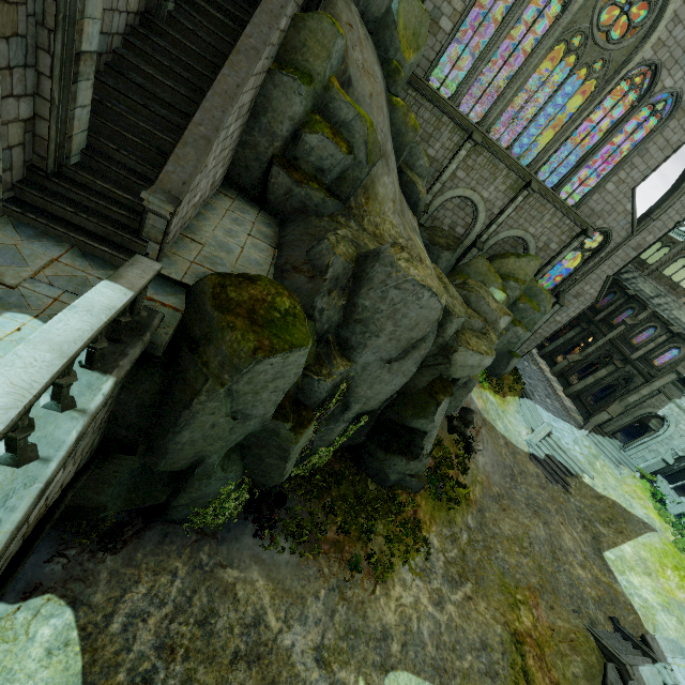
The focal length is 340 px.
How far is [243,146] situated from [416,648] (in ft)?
53.9

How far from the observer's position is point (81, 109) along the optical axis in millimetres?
5828

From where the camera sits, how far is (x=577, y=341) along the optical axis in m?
32.0

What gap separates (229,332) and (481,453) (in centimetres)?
1738

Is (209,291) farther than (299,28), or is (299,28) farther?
(299,28)

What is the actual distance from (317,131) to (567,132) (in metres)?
17.2

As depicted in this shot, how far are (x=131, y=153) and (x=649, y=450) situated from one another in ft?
119

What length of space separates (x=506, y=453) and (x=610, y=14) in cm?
3131

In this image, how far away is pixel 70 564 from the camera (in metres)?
7.87

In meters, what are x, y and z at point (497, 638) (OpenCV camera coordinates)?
(5.55, 10.62, 12.29)

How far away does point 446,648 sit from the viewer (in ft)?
37.0

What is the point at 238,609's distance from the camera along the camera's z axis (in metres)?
8.98

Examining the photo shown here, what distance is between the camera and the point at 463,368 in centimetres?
1140

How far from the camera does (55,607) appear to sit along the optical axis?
7.30 meters

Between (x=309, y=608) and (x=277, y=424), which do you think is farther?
(x=309, y=608)

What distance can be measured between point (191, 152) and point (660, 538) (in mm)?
30024

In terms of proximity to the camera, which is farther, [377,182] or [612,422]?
[612,422]

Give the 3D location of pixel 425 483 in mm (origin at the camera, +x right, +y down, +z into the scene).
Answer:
(3383, 5740, 13969)

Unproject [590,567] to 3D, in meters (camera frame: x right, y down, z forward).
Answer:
(12.68, 11.53, 17.53)

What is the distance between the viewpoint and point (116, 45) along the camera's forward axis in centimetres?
681

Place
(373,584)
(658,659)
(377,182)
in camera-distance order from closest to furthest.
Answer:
(373,584)
(377,182)
(658,659)

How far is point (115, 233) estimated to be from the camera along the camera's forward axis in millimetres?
6387

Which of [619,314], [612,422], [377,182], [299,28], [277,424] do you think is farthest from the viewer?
[619,314]
